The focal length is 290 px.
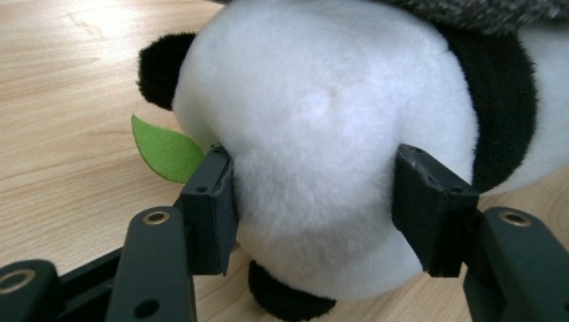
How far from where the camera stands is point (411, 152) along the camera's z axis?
0.08m

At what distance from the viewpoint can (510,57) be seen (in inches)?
4.47

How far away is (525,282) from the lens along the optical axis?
0.05 m

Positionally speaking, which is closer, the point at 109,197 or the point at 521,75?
the point at 521,75

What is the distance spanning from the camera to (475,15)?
108 mm

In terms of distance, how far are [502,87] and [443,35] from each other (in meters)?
0.03

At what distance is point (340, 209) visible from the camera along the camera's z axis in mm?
78

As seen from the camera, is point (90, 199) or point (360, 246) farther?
point (90, 199)

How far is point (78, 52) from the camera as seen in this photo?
187mm

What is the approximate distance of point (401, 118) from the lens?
0.287ft

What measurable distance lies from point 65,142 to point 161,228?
0.421 ft

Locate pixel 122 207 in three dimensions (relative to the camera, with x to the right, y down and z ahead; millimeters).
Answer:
(-79, 23, 143)

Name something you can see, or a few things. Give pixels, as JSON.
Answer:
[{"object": "green felt leaf", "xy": [165, 150]}]

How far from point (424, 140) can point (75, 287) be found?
102mm

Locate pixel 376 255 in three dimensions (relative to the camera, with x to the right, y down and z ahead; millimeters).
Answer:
(28, 29, 87)

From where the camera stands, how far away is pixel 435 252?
6.6cm

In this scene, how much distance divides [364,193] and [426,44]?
6.5 centimetres

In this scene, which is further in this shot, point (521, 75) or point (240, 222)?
point (521, 75)
